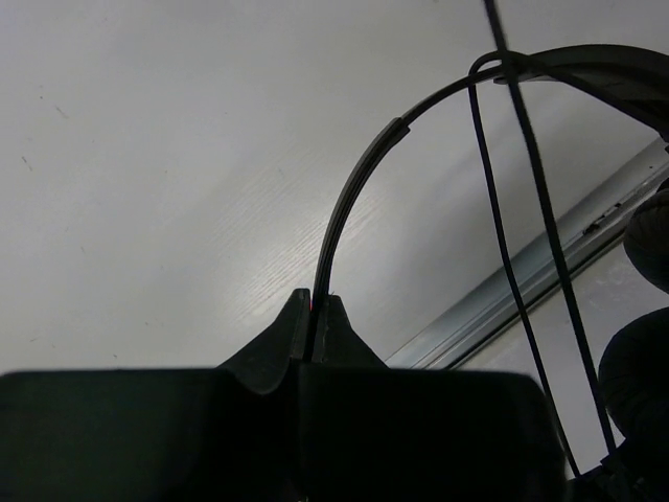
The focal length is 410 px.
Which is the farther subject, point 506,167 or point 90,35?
point 90,35

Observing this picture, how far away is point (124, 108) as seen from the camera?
380 millimetres

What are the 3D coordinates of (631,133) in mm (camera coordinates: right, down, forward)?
(229, -93, 312)

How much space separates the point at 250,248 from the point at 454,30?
24.9cm

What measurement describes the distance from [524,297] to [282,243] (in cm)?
21.0

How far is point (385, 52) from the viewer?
1.104 ft

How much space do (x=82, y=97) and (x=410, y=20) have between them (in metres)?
0.309

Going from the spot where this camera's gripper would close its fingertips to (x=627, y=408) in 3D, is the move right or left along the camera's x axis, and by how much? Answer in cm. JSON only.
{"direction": "right", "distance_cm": 12.1}

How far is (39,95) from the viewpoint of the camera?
393 mm

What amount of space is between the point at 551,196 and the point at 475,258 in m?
0.077

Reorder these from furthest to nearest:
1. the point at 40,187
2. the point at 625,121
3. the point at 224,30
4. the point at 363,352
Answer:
the point at 40,187 → the point at 224,30 → the point at 625,121 → the point at 363,352

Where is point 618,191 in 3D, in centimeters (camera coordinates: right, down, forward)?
(22.2, -4.9, 31.8)

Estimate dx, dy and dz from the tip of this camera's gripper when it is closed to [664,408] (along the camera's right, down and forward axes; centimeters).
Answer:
(12.9, 4.0, 0.2)

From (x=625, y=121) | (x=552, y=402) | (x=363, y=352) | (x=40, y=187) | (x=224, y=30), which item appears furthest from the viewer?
(x=40, y=187)

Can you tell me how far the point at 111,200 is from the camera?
39.1cm

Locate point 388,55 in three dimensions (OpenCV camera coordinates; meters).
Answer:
(0.044, -0.164, 0.336)

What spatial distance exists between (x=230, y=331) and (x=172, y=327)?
0.193ft

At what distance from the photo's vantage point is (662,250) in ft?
0.485

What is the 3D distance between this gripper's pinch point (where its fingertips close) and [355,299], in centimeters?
21.5

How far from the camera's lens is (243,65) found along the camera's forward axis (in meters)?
0.357

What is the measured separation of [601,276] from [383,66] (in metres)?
0.243

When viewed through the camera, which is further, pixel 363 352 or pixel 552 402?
pixel 552 402

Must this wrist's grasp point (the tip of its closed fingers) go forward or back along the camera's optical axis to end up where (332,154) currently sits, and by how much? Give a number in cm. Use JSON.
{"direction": "forward", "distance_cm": 20.3}

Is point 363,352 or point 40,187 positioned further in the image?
point 40,187

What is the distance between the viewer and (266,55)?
353 mm

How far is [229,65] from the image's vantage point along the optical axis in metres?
0.359

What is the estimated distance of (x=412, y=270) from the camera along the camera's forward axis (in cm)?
35.0
